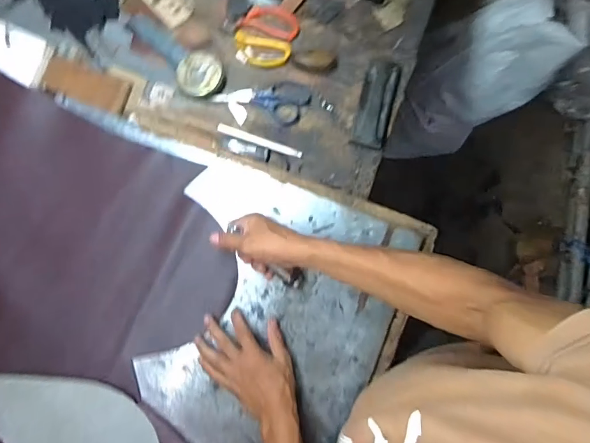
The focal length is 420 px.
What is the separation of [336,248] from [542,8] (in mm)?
836

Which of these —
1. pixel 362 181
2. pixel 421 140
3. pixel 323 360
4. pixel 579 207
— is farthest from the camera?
pixel 579 207

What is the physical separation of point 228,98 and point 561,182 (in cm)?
139.3

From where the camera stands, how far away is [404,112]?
4.258ft

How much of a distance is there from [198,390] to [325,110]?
474 mm

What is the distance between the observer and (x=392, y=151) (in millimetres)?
1377

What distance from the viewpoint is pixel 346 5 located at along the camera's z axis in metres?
0.739

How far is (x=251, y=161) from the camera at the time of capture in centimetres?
66.2

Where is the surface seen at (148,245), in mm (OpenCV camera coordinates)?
(-229, 37, 641)

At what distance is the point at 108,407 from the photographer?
591 mm

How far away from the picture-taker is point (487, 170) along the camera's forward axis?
154.9 centimetres

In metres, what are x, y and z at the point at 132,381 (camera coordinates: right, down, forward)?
(-0.237, 0.232, 0.597)

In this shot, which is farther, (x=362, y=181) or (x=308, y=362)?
(x=362, y=181)

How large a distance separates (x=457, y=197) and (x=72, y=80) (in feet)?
4.430

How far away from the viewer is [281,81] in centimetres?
69.2

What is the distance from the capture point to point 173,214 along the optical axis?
645 mm

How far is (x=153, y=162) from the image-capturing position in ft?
2.127

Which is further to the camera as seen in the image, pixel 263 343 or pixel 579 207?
pixel 579 207

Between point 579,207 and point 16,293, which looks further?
point 579,207

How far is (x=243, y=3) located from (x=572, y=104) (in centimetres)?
124.1

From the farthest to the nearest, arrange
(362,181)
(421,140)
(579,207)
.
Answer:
(579,207) → (421,140) → (362,181)

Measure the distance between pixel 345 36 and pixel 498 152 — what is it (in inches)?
42.16

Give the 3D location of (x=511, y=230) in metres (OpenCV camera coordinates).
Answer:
(0.772, 0.034, 1.541)
